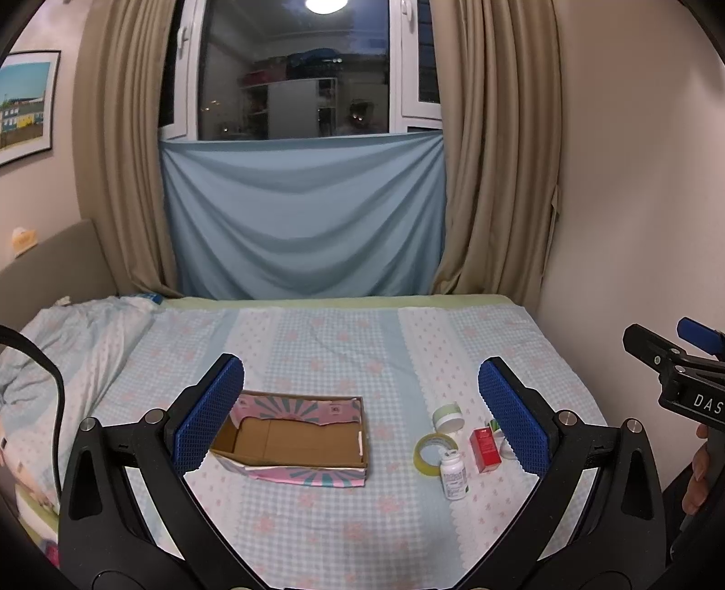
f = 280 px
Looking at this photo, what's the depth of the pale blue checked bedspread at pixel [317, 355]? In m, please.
0.861 m

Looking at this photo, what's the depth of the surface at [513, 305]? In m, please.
1.056 m

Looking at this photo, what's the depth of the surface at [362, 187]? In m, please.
1.058 m

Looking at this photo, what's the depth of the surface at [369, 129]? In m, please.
1.024 m

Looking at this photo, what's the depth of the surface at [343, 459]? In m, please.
0.551 m

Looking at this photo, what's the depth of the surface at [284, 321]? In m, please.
1.015 m

